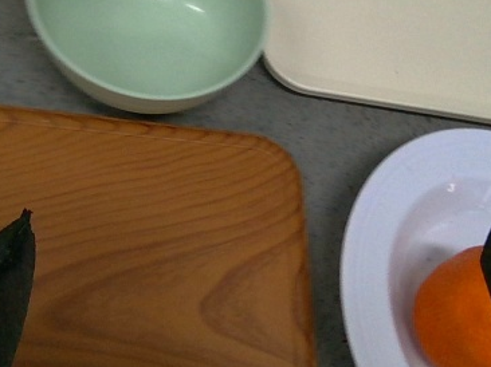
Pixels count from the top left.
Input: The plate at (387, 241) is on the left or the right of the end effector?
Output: right
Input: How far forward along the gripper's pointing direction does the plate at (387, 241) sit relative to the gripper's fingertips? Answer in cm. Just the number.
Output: 14.8
